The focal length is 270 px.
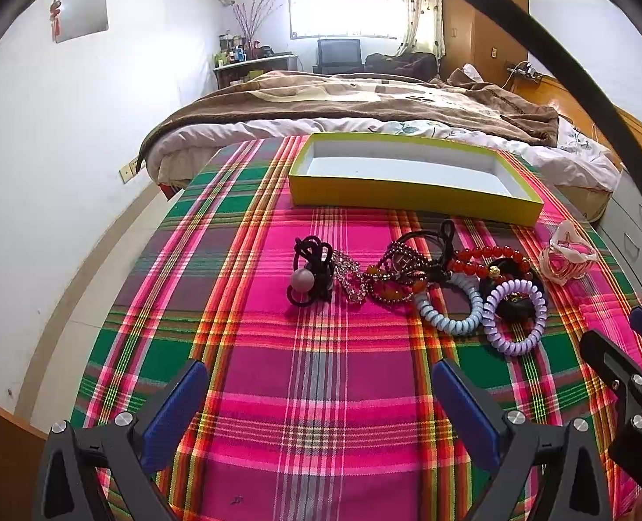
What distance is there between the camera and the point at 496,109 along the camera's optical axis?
113.3cm

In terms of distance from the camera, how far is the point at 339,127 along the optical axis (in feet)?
2.185

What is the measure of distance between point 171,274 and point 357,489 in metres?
0.212

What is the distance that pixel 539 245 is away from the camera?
218 millimetres

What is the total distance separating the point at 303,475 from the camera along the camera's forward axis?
0.332ft

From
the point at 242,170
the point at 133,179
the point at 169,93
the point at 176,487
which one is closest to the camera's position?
the point at 176,487

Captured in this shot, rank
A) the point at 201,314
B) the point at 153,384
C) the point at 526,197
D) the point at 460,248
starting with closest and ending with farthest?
the point at 153,384, the point at 201,314, the point at 460,248, the point at 526,197

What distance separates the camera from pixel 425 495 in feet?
0.286

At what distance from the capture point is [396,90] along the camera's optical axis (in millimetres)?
1182

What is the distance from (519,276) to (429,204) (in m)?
0.112

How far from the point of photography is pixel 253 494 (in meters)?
0.093

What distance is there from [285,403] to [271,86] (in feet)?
4.123

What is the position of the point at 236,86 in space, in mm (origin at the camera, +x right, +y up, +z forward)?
(-358, 751, 940)

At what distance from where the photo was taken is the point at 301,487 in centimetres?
9.7

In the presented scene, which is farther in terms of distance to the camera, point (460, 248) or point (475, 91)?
point (475, 91)

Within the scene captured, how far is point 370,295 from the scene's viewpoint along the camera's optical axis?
185 mm

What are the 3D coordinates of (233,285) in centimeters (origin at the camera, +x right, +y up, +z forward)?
(-6.7, -1.8, 19.8)

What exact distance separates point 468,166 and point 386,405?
0.354m

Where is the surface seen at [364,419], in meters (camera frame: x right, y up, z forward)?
(0.023, -0.083, 0.123)

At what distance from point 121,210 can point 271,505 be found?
1.598 meters

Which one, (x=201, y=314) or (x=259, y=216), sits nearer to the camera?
(x=201, y=314)

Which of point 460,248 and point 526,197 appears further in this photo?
point 526,197

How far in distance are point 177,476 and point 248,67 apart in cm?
290.2
